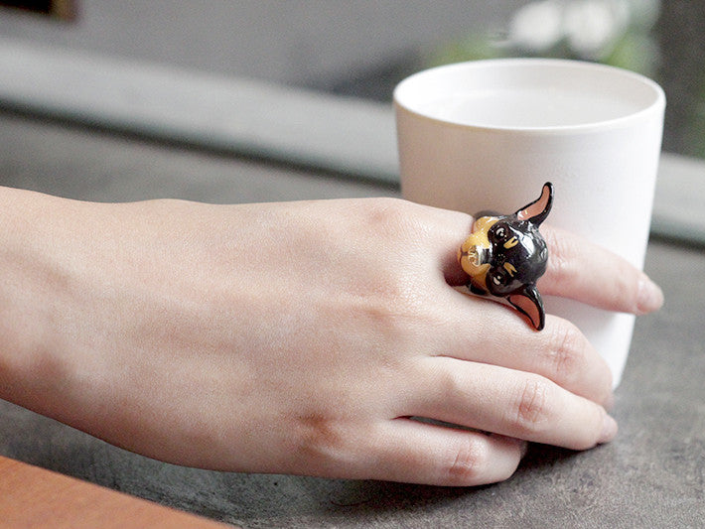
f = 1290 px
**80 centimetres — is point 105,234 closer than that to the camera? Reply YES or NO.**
YES.

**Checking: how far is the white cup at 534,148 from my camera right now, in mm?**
376

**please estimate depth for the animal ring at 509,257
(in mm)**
366

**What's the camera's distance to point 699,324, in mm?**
502

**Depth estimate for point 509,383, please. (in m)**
0.375

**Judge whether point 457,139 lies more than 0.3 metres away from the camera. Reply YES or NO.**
YES.

